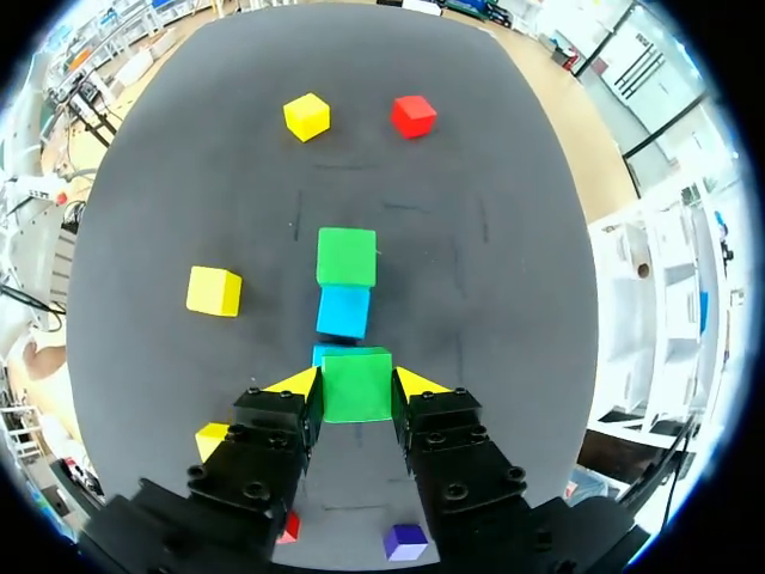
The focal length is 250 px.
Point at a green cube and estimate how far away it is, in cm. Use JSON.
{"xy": [347, 262], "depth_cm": 13.0}
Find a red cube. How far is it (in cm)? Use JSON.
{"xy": [412, 116], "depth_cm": 19.0}
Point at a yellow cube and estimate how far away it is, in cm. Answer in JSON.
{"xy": [306, 114], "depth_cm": 17.9}
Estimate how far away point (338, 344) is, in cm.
17.5
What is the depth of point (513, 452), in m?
0.17
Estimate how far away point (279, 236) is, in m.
0.19
